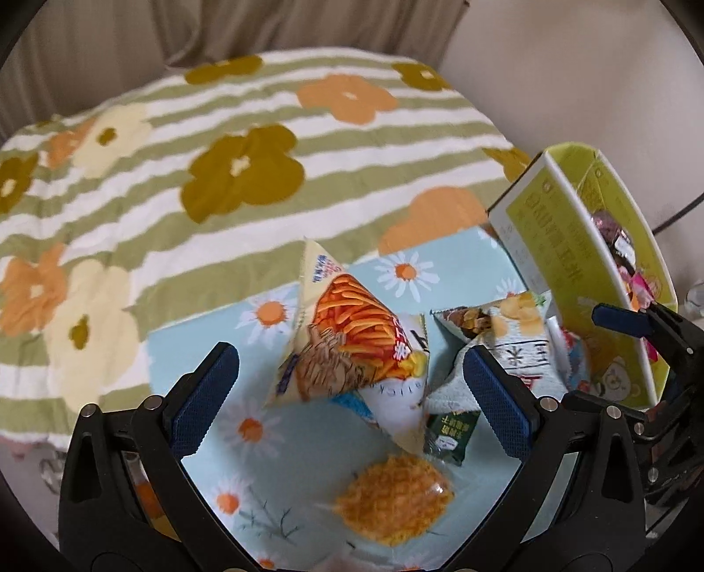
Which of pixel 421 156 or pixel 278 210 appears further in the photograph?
pixel 421 156

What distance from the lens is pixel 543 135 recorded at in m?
0.741

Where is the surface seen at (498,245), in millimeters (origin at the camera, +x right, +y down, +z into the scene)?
(180, -30, 303)

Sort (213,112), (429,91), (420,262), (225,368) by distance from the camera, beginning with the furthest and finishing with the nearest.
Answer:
1. (429,91)
2. (213,112)
3. (420,262)
4. (225,368)

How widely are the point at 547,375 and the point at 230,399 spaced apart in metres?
0.233

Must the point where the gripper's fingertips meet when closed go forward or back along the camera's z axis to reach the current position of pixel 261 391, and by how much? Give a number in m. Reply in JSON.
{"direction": "forward", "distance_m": 0.053}

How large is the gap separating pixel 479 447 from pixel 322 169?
0.535 metres

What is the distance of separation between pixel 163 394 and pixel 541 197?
0.388 metres

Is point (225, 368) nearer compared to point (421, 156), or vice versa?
point (225, 368)

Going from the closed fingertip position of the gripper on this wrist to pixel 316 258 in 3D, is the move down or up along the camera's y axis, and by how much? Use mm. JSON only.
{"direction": "up", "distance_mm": 42}

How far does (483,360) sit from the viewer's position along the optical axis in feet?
0.308

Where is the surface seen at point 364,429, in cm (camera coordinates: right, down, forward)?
(0.9, 12.5, 18.6)

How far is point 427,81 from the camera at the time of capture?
32.18 inches

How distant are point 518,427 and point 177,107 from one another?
2.890ft

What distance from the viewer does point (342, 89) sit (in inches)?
26.66

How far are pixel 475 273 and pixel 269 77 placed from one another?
2.629 ft

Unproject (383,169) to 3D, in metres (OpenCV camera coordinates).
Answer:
(0.065, -0.219, 0.565)

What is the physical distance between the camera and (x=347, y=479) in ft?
0.536

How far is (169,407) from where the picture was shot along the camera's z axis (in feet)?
0.199

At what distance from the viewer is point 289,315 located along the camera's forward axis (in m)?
0.218

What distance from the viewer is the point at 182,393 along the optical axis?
0.223 feet

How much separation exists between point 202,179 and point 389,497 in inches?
22.36

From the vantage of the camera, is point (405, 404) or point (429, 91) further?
point (429, 91)

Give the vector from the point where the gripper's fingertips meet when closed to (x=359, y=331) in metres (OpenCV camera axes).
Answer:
(0.003, -0.001, 0.016)

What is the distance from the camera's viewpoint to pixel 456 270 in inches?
10.68

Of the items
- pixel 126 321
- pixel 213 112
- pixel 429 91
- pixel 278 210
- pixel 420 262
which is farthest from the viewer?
pixel 429 91

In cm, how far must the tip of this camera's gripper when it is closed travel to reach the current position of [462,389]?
9.7
